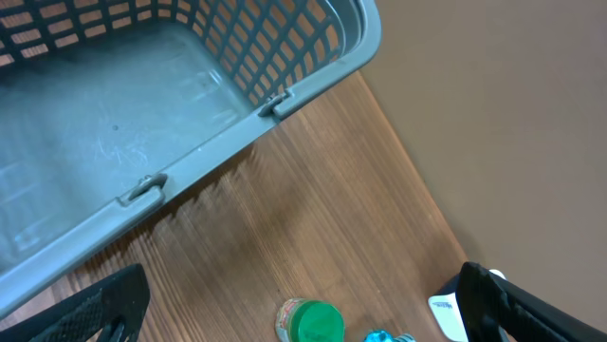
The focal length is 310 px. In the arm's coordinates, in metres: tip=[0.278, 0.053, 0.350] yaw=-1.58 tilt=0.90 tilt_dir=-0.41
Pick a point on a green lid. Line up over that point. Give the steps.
Green lid: at (317, 326)
Where the gripper would land: (181, 281)
Offset right in the picture ≈ 0.157 m
Offset up in the picture ≈ -0.051 m
Picture right, in the arm's axes = (cos(yaw), sin(yaw)) = (cos(-1.58), sin(-1.58)) = (-0.009, -1.000)
Picture up, in the arm's axes = (-sin(yaw), cos(yaw)) = (1.000, -0.009)
Move = offset right * picture right + offset up * picture up = 0.157 * (-0.009, -1.000) + (-0.051) * (1.000, -0.009) = (-0.052, -0.157) m
Target = tip + move = (0.278, 0.053) + (-0.052, -0.157) = (0.226, -0.104) m
Length of the move = sqrt((-0.052)^2 + (-0.157)^2) = 0.165 m
Lined up before moving (within 0.02 m)? 0.165 >= 0.02, so no
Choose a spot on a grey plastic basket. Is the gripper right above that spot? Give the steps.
Grey plastic basket: at (148, 84)
Where the gripper would land: (181, 281)
Offset right in the picture ≈ -0.084 m
Offset up in the picture ≈ 0.262 m
Picture right, in the arm's axes = (cos(yaw), sin(yaw)) = (cos(-1.58), sin(-1.58)) = (-0.009, -1.000)
Picture up, in the arm's axes = (-sin(yaw), cos(yaw)) = (1.000, -0.009)
Move = offset right * picture right + offset up * picture up = -0.084 * (-0.009, -1.000) + 0.262 * (1.000, -0.009) = (0.263, 0.082) m
Target = tip + move = (0.278, 0.053) + (0.263, 0.082) = (0.541, 0.135) m
Length of the move = sqrt(0.263^2 + 0.082^2) = 0.275 m
Lined up (within 0.02 m)? 0.275 >= 0.02, so no
